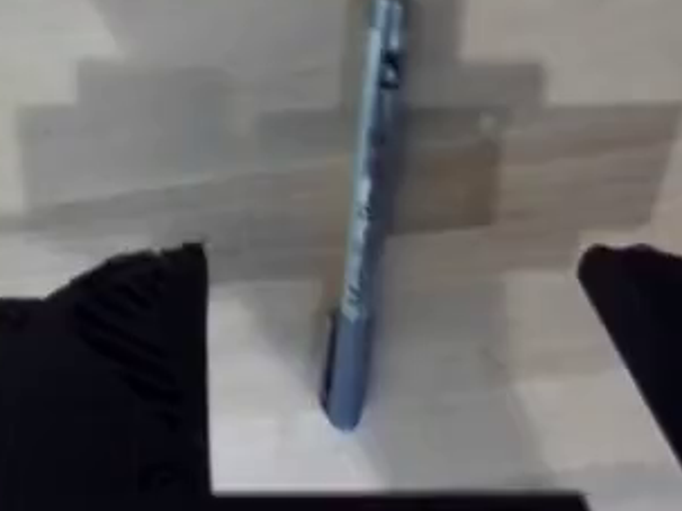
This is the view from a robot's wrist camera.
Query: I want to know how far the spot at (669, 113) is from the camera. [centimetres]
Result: About 24.3 centimeters
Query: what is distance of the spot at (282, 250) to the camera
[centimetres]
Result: About 24.6 centimeters
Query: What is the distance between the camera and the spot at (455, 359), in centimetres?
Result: About 27.9 centimeters
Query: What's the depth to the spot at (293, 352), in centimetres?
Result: About 26.7 centimeters
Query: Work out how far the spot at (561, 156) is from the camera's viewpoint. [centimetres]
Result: About 24.4 centimeters
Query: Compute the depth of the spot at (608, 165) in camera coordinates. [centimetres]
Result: About 24.9 centimeters
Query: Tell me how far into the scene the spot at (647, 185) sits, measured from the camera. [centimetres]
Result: About 25.5 centimeters
